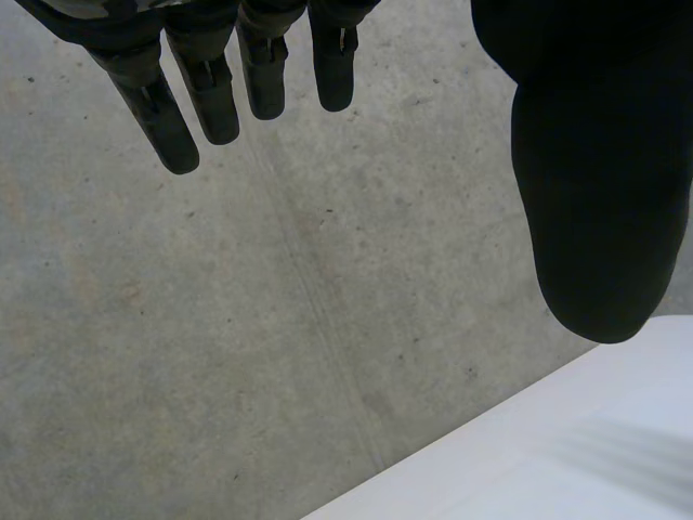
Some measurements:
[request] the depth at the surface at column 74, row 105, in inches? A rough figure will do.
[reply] 24in, roughly.
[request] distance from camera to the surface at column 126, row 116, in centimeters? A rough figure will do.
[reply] Looks like 63cm.
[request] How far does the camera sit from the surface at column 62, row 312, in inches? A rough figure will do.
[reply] 23in from the camera.
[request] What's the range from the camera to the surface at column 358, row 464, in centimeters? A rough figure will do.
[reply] The depth is 68cm.
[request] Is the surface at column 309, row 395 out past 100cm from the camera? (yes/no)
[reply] no
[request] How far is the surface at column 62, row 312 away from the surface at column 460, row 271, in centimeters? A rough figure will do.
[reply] It's about 63cm.
